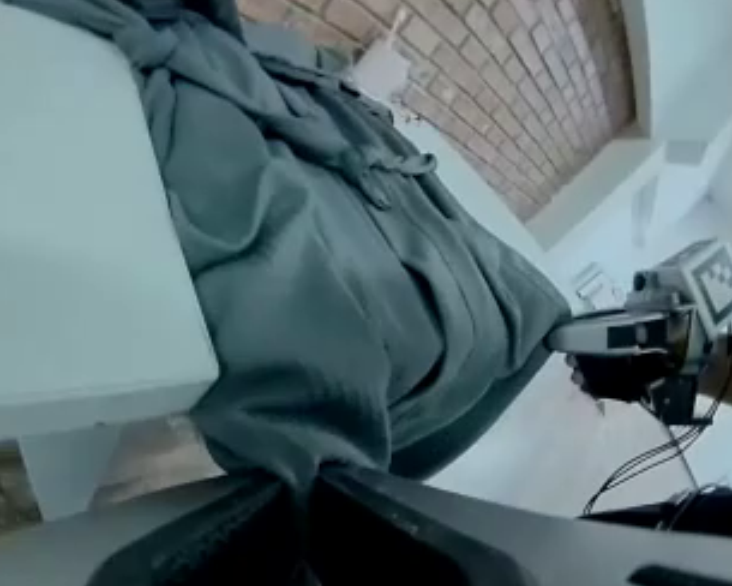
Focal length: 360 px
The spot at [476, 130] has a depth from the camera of 42.9 inches.
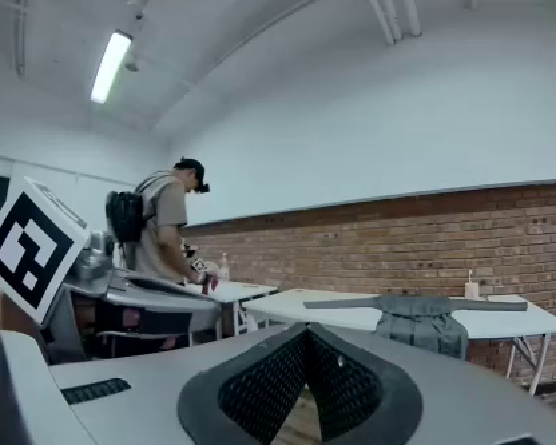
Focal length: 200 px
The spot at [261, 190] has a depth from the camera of 74.3 inches.
